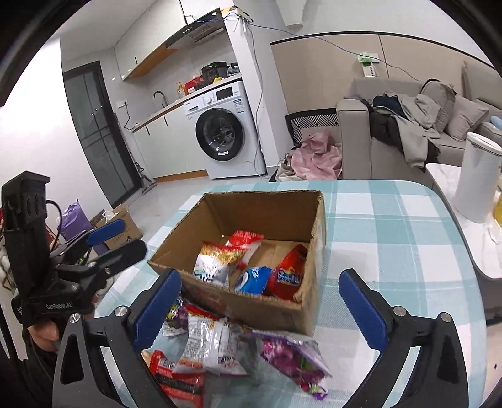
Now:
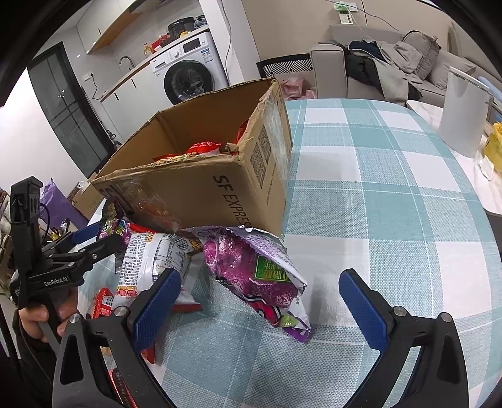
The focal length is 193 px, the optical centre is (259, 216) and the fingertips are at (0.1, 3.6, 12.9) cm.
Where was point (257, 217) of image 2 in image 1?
[302, 326]
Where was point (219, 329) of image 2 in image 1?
[260, 390]
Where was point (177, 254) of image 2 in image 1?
[234, 339]
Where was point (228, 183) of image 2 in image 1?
[291, 315]
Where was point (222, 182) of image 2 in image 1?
[287, 315]
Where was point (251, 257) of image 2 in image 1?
[298, 356]
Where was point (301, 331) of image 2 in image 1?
[321, 394]
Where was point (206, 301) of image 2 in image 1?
[251, 371]
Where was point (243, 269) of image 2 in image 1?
[293, 362]
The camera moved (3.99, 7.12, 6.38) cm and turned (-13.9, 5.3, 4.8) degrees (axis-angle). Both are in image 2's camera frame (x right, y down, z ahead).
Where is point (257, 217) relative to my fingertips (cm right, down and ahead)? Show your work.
In image 1: (302, 326)
Lens distortion: too large to triangulate
Depth by eye ≈ 15.1 cm
Right of the camera = (x - centre x) × depth / focal length = (257 - 259) × 15.1 / 193 = -0.2 cm
Down from the camera = (y - centre y) × depth / focal length = (217 - 216) × 15.1 / 193 = 0.1 cm
From the fingertips = (right, down, depth) - fingertips = (-0.2, 0.1, 15.1) - (0.1, 3.6, 12.9) = (-0.3, -3.5, 2.2) cm
If I closed now, would that point be between the fingertips? no
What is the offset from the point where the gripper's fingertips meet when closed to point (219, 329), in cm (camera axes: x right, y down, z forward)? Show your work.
In image 1: (260, 390)
Lens distortion: too large to triangulate
Depth by eye ≈ 16.2 cm
Right of the camera ≈ -3.9 cm
Down from the camera ≈ 11.1 cm
From the fingertips = (right, down, depth) - fingertips = (-3.9, 11.1, 16.2) - (0.1, 3.6, 12.9) = (-4.0, 7.5, 3.3) cm
If I closed now, would that point be between the fingertips? no
